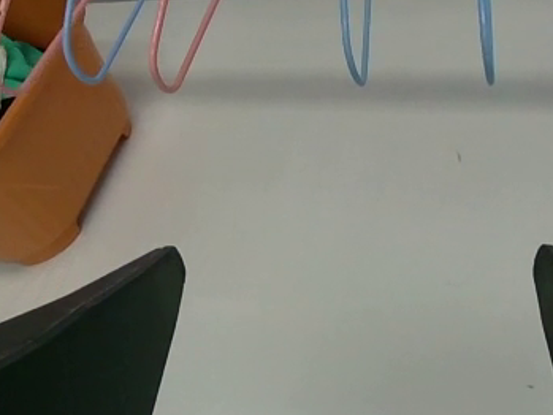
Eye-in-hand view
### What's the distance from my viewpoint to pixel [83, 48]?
About 0.654 meters.

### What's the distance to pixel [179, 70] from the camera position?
About 0.816 meters.

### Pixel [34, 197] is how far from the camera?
About 0.618 meters.

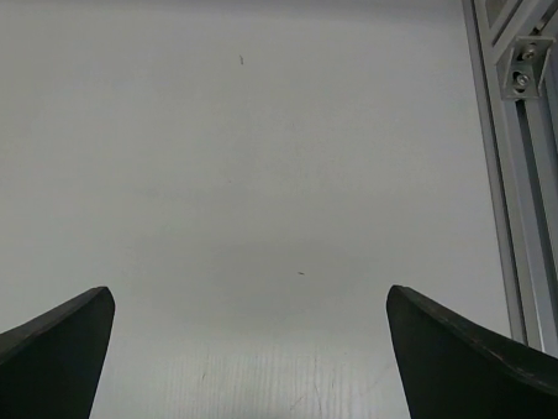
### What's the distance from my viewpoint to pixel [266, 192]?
About 0.460 meters.

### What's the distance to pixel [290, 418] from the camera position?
About 0.378 meters.

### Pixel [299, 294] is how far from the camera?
About 0.421 meters.

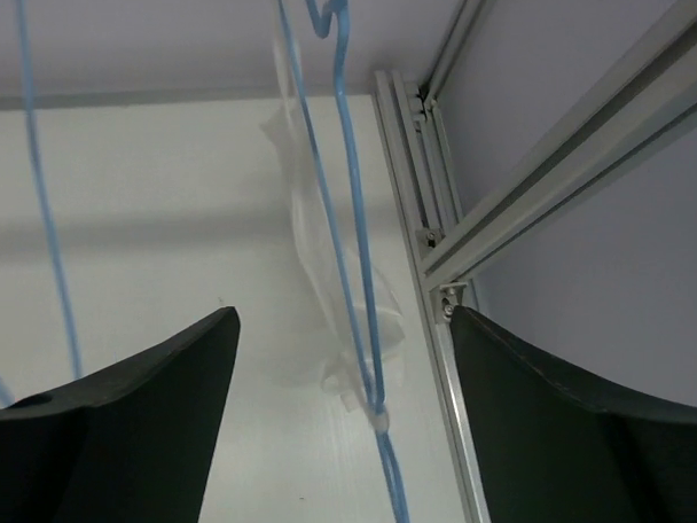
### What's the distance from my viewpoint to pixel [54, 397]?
About 0.077 meters.

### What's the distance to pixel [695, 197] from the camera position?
About 0.309 meters.

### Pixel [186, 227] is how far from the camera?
About 0.566 meters.

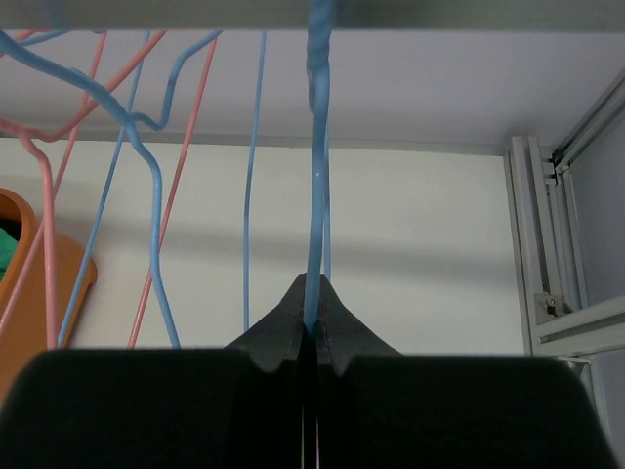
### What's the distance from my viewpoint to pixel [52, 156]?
About 0.705 meters.

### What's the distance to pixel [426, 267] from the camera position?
About 0.554 meters.

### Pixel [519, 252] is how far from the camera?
About 0.539 meters.

